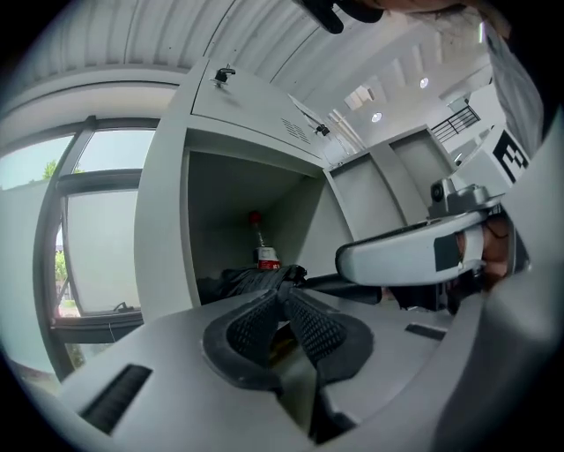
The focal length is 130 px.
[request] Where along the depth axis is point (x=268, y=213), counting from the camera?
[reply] 45.4 cm.
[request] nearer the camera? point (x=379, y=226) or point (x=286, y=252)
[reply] Point (x=379, y=226).
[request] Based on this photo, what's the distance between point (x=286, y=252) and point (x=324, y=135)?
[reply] 35.9 cm.
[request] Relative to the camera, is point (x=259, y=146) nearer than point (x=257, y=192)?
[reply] Yes.
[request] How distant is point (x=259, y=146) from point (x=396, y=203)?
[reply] 24.5 cm.
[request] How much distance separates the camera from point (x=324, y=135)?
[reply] 32.2 cm.
